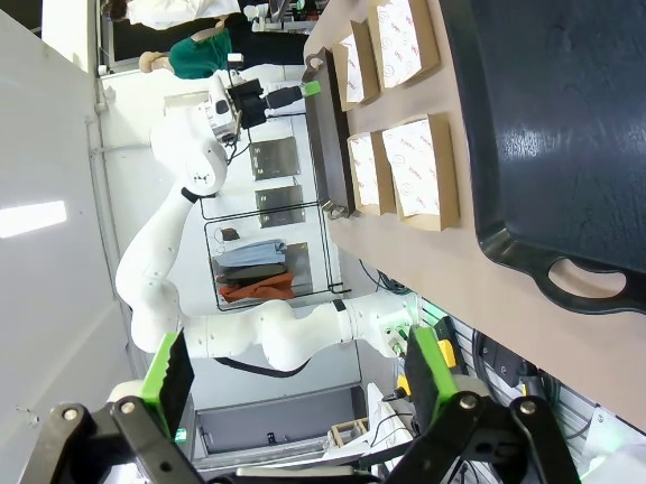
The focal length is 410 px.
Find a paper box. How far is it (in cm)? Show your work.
Location: (417, 145)
Endpoints: (413, 119), (434, 230)
Size in the image = √((434 - 413)² + (230 - 119)²) = 113 px
Real size ≈ 14.5 cm
Depth = focal length · real size / size in the image = 410 · 14.5 / 113 = 52.6 cm
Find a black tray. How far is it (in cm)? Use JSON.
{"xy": [333, 122], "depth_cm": 91.5}
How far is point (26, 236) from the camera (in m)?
2.463
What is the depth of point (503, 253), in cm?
35.5
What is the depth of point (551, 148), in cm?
28.9
